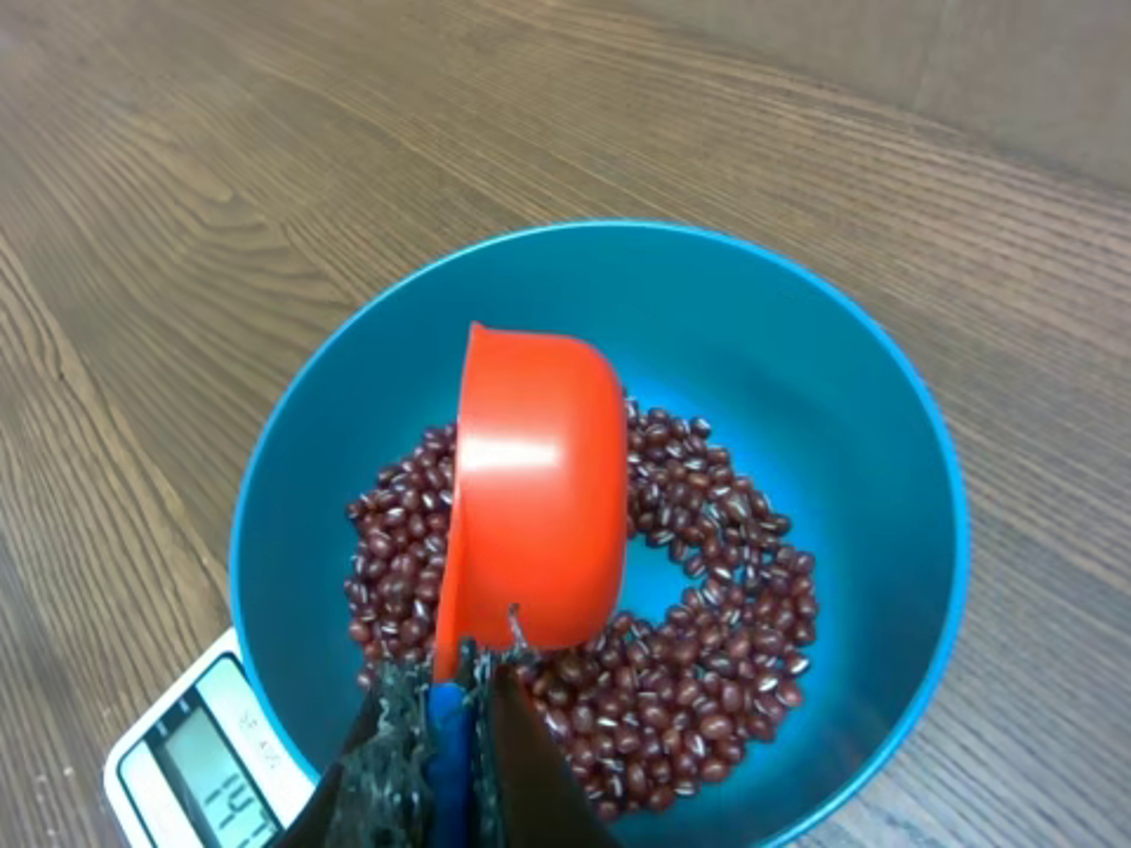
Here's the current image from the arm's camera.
Input: How wide does the hand have to open to take the red plastic measuring scoop? Answer in inches. Return JSON.
Output: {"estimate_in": 1.2}
Input: How long is the red plastic measuring scoop, measured along its longest visible side? Answer in inches. Return JSON.
Output: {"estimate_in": 2.2}
Input: Report the depth value at the red plastic measuring scoop. Answer in inches. Return JSON.
Output: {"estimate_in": 5.0}
